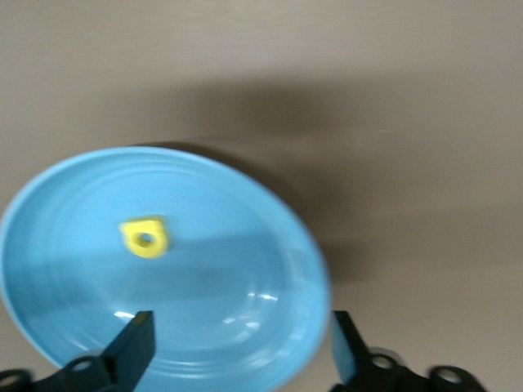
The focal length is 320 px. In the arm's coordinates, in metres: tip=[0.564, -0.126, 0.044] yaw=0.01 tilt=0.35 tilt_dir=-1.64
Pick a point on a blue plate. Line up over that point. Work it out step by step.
Blue plate: at (237, 291)
Where the gripper would land: (249, 267)
Offset right in the picture ~ -0.009 m
Offset up in the picture ~ -0.020 m
Picture right, in the arm's axes = (cos(yaw), sin(yaw)) = (cos(0.01), sin(0.01)) = (1.000, 0.010)
Picture up, in the arm's axes = (-sin(yaw), cos(yaw)) = (-0.010, 1.000)
Move = offset right * picture right + offset up * picture up = -0.009 * (1.000, 0.010) + (-0.020) * (-0.010, 1.000) = (-0.009, -0.020) m
New position = tip + move = (0.564, -0.126) + (-0.009, -0.020) = (0.555, -0.146) m
Length of the move = sqrt((-0.009)**2 + (-0.020)**2) = 0.022 m
Lined up before the move (within 0.02 m)? 0.022 >= 0.02, so no
